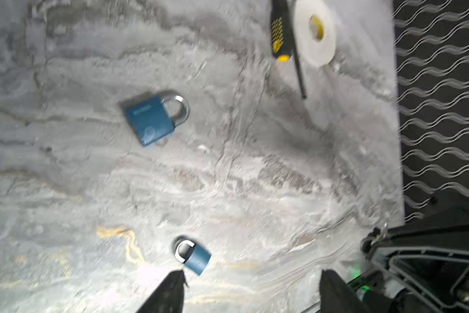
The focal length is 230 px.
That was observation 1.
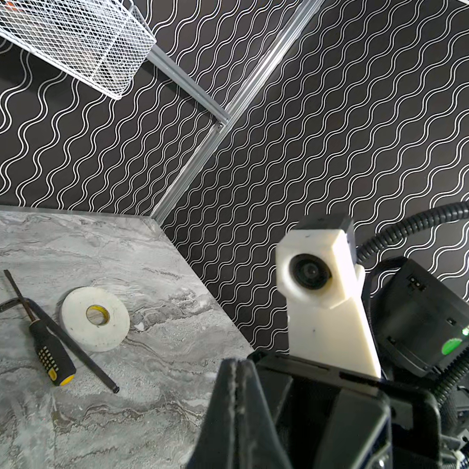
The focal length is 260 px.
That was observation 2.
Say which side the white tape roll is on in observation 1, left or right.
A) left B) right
B)

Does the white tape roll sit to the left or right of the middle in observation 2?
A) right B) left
B)

